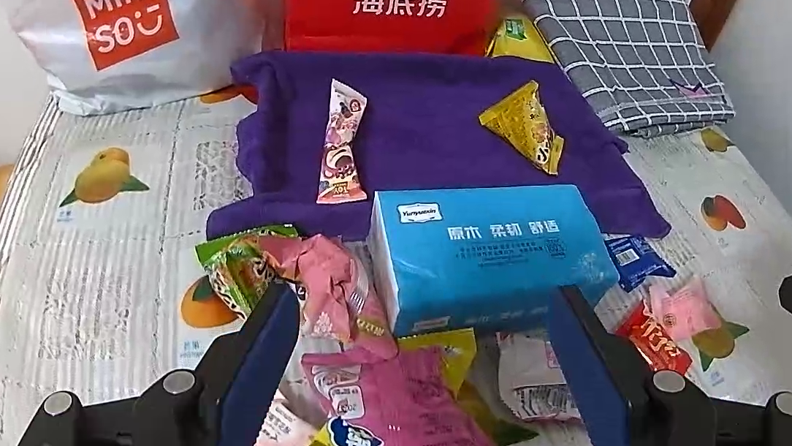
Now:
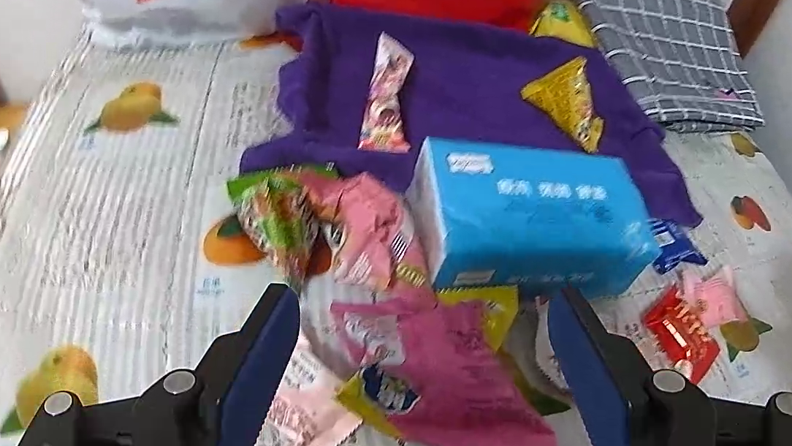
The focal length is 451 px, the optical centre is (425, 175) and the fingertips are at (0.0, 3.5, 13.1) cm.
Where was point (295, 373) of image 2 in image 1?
[273, 426]
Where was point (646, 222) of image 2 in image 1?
[603, 250]
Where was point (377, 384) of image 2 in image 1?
[344, 434]
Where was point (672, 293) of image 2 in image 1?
[639, 310]
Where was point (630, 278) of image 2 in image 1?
[594, 301]
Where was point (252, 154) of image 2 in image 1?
[217, 218]
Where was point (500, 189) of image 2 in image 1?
[452, 235]
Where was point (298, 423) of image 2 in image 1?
out of view
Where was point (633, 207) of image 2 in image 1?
[589, 236]
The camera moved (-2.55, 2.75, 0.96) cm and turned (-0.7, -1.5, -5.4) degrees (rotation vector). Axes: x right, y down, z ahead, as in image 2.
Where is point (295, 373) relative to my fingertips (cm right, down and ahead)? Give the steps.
Same point in image 1: (273, 426)
Lens distortion: too large to triangulate
Depth ≈ 20.2 cm
Right of the camera ≈ -6.4 cm
Down from the camera ≈ 9.8 cm
Offset = (right, down, depth) − fingertips = (-6.4, 9.8, 20.2) − (0.0, 3.5, 13.1) = (-6.4, 6.3, 7.1) cm
Between the fingers? no
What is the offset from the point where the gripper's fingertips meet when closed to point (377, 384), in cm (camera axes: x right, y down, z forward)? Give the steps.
Same point in image 1: (344, 434)
Lens distortion: too large to triangulate
Depth ≈ 19.4 cm
Right of the camera ≈ -2.2 cm
Down from the camera ≈ 9.8 cm
Offset = (right, down, depth) − fingertips = (-2.2, 9.8, 19.4) − (0.0, 3.5, 13.1) = (-2.2, 6.3, 6.3) cm
Between the fingers? no
